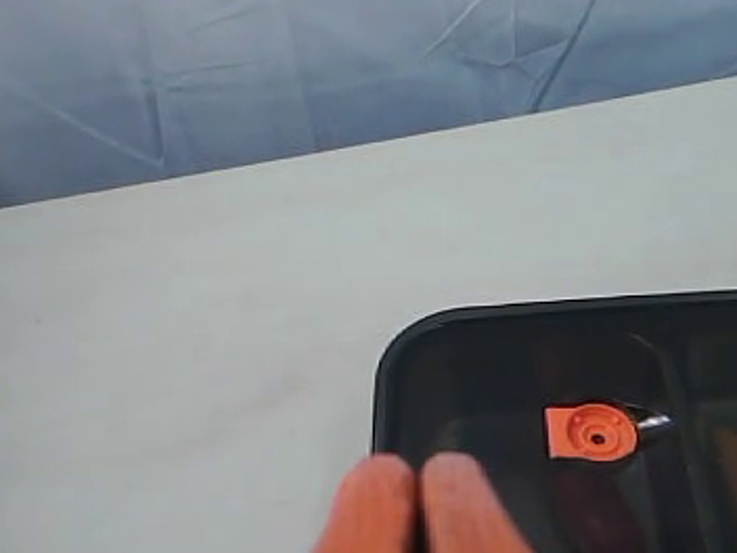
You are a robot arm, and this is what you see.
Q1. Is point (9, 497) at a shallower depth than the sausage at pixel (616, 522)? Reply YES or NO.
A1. NO.

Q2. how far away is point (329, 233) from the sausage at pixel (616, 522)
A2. 28.8 centimeters.

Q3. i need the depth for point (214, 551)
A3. 47.9 centimeters.

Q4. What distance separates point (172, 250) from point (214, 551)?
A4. 22.3 centimeters.

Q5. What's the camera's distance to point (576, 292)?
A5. 57.0 centimeters.

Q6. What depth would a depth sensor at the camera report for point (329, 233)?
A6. 63.5 centimeters.

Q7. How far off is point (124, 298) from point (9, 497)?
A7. 14.0 centimeters.

